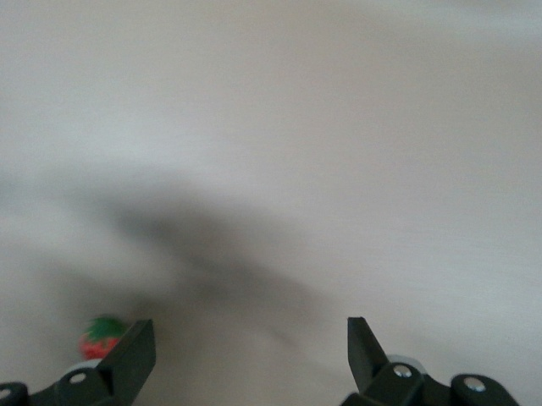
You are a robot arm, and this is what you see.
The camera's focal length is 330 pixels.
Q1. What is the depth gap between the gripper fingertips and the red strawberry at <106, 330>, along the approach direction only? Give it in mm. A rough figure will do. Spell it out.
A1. Eighty-one millimetres

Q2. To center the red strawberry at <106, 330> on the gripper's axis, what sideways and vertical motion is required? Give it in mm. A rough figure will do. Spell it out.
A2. Left: one hundred sixteen millimetres, then down: forty-six millimetres

